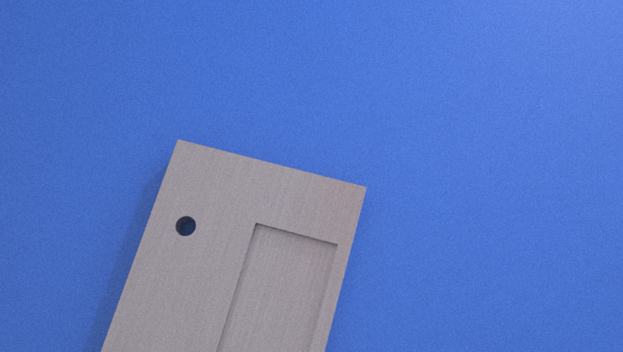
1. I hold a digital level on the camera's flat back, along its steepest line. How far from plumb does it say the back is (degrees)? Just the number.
73
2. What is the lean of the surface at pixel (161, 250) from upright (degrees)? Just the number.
90
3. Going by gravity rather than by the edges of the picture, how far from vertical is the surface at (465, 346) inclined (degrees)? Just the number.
90
